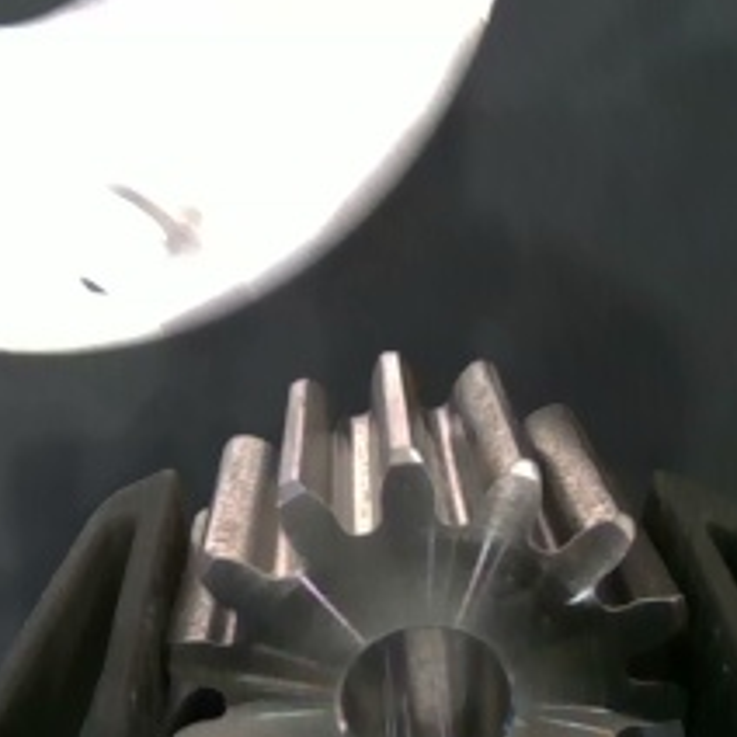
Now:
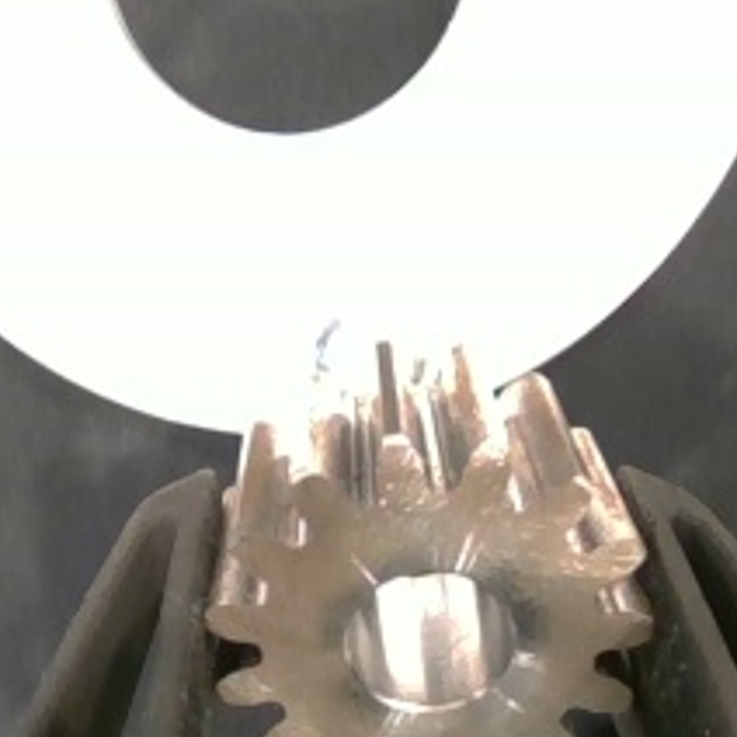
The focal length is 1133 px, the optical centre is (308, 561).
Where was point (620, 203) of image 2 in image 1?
[361, 56]
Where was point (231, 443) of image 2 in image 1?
[30, 359]
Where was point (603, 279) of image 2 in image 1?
[358, 138]
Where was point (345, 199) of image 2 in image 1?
[88, 90]
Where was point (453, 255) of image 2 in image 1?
[205, 133]
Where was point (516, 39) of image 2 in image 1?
out of view
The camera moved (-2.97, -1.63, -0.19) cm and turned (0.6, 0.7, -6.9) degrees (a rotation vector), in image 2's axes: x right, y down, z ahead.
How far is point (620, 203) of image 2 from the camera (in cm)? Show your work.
Match in image 1: (361, 56)
Lens distortion: small
With the camera's turn undone = (361, 56) rotated by (-0.6, -0.7, 6.9) degrees = (406, 80)
Disparity in x = 406 - 620 = -214 px
Pixels from centre = 406 - 308 = 98 px
Depth = (focal length * move right - pixels from centre * move ahead) / disparity = (1133 * (-2.97) - 98 * (-0.19)) / (-214) = (-3365.01 - (-18.62)) / (-214) = -3346.39 / (-214) = 15.6 cm
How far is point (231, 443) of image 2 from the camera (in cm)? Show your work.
Match in image 1: (30, 359)
Lens distortion: small
With the camera's turn undone = (30, 359) rotated by (-0.6, -0.7, 6.9) degrees = (42, 338)
Disparity in x = 42 - 231 = -189 px
Pixels from centre = 42 - 308 = -266 px
Depth = (focal length * move right - pixels from centre * move ahead) / disparity = (1133 * (-2.97) - (-266) * (-0.19)) / (-189) = (-3365.01 - 50.54) / (-189) = -3415.55 / (-189) = 18.1 cm
